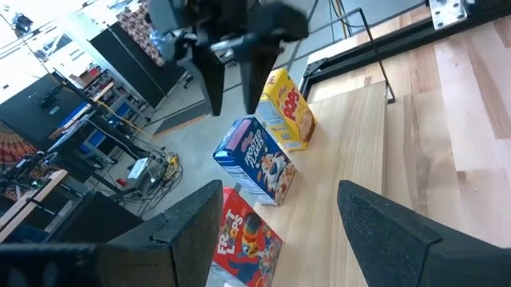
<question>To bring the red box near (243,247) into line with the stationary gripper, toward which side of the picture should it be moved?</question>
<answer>right</answer>
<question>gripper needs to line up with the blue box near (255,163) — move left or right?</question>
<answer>left</answer>
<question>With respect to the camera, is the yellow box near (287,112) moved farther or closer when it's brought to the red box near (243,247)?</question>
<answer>closer</answer>
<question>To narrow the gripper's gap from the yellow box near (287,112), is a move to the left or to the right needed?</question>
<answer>right</answer>
